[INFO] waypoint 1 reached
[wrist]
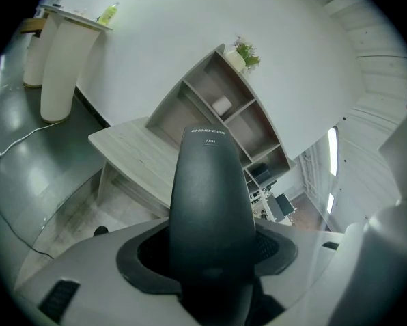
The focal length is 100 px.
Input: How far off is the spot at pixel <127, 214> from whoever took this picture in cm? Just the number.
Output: 77.0
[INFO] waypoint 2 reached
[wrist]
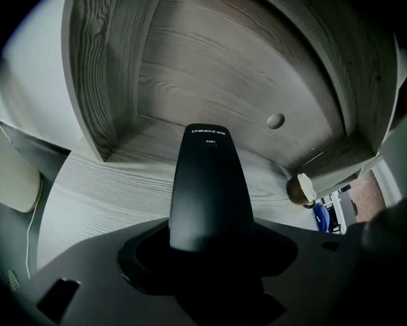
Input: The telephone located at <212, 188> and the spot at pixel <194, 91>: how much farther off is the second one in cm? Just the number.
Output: 7.6
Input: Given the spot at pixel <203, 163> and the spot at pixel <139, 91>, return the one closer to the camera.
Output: spot at pixel <203, 163>
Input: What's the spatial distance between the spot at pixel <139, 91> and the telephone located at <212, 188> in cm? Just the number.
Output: 21.6
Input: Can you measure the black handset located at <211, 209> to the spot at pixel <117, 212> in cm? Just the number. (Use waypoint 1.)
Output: 107.7
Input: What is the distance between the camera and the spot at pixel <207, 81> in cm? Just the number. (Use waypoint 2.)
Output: 15.7
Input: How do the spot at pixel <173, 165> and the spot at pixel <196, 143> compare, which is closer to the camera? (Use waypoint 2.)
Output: spot at pixel <196, 143>
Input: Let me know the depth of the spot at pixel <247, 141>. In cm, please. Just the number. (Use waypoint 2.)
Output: 27.1
